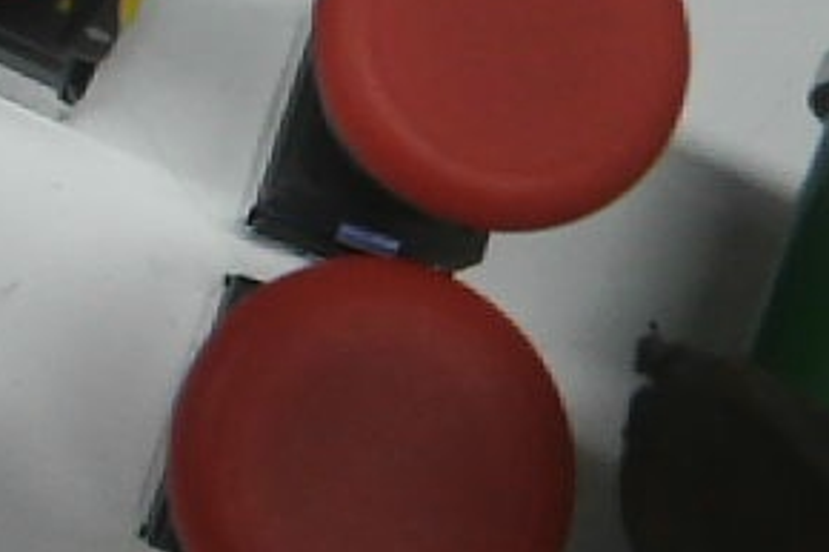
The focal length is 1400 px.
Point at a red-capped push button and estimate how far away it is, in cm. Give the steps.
Position in the image: (501, 27)
Opposite edges: (313, 44), (687, 44)
Size in the image = 687 − 313 = 374 px
Real size ≈ 3.8 cm
Depth = focal length × real size / size in the image = 1400 × 3.8 / 374 = 14.2 cm
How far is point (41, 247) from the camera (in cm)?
20.6
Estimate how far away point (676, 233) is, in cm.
21.5
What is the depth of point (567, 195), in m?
0.14
